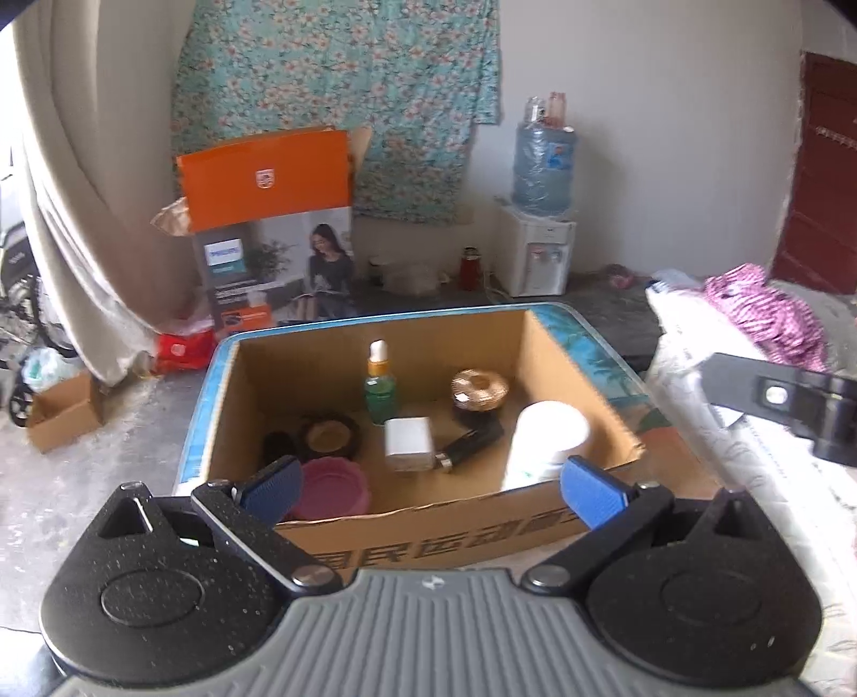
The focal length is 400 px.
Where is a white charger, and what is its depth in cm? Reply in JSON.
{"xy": [407, 445], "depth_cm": 38.9}
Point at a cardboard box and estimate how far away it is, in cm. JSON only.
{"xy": [428, 527], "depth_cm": 24.4}
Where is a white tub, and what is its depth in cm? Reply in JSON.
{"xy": [546, 437], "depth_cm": 28.8}
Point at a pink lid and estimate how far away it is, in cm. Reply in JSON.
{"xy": [333, 485], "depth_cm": 36.7}
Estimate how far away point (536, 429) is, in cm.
29.6
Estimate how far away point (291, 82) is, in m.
1.242
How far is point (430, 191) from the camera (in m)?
1.608
